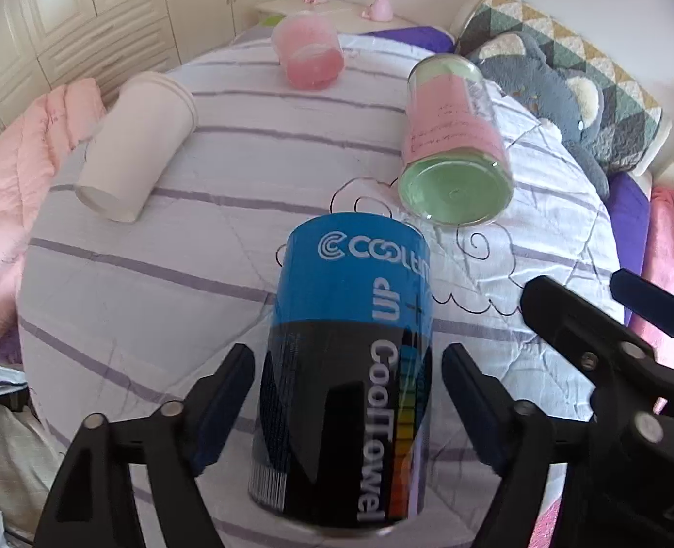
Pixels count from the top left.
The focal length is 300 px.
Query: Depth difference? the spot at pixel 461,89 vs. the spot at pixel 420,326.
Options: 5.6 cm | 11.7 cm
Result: 5.6 cm
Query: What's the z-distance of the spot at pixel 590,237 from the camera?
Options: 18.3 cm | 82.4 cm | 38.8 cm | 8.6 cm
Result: 18.3 cm
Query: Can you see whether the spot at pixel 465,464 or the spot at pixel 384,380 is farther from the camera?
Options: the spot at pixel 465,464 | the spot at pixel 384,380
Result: the spot at pixel 465,464
